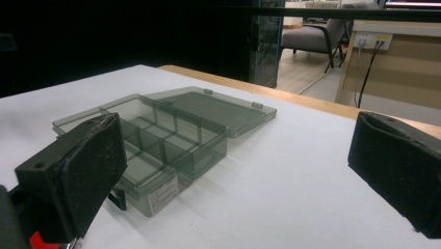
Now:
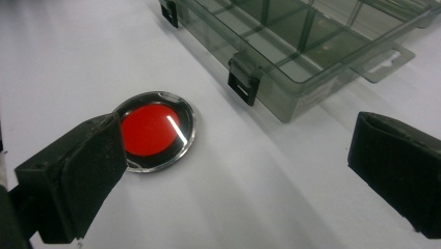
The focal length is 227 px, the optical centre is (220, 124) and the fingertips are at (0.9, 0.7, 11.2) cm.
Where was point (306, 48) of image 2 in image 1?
[168, 161]
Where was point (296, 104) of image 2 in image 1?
[149, 201]
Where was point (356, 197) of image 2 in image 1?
out of view
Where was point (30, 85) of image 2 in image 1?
out of view
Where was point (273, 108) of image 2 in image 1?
[142, 208]
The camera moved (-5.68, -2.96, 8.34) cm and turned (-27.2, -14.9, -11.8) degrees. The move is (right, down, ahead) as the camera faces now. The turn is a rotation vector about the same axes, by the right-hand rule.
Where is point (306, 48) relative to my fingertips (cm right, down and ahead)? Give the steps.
Match in image 1: (168, 161)
Lens distortion: small
With the camera's turn undone = (168, 161) rotated by (27.2, 14.9, 11.8) degrees = (233, 45)
Parallax in x = 233 − 306 = -73 px
Pixels from centre = 233 − 220 = 13 px
Depth = (focal length × move right − pixels from centre × move ahead) ÷ parallax = (227 × (-5.68) − 13 × 8.34) ÷ (-73) = (-1289.36 − 108.42) ÷ (-73) = -1397.78 ÷ (-73) = 19.1 cm
Right of the camera = (x − centre x) × depth ÷ focal length = (306 − 220) × 19.1 ÷ 227 = 7.2 cm
Down from the camera = (y − centre y) × depth ÷ focal length = (48 − 124) × 19.1 ÷ 227 = -6.4 cm
From the fingertips = (right, down, depth) − fingertips = (7.2, -6.4, 19.1) − (0.9, 0.7, 11.2) = (6.3, -7.1, 7.9) cm
Between the fingers? no
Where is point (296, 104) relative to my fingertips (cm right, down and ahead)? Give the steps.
Match in image 1: (149, 201)
Lens distortion: small
With the camera's turn undone = (149, 201) rotated by (27.2, 14.9, 11.8) degrees = (210, 80)
Parallax in x = 210 − 296 = -86 px
Pixels from centre = 210 − 220 = -10 px
Depth = (focal length × move right − pixels from centre × move ahead) ÷ parallax = (227 × (-5.68) − (-10) × 8.34) ÷ (-86) = (-1289.36 − (-83.4)) ÷ (-86) = -1205.96 ÷ (-86) = 14.0 cm
Right of the camera = (x − centre x) × depth ÷ focal length = (296 − 220) × 14.0 ÷ 227 = 4.7 cm
Down from the camera = (y − centre y) × depth ÷ focal length = (104 − 124) × 14.0 ÷ 227 = -1.2 cm
From the fingertips = (right, down, depth) − fingertips = (4.7, -1.2, 14.0) − (0.9, 0.7, 11.2) = (3.8, -1.9, 2.8) cm
Between the fingers? no
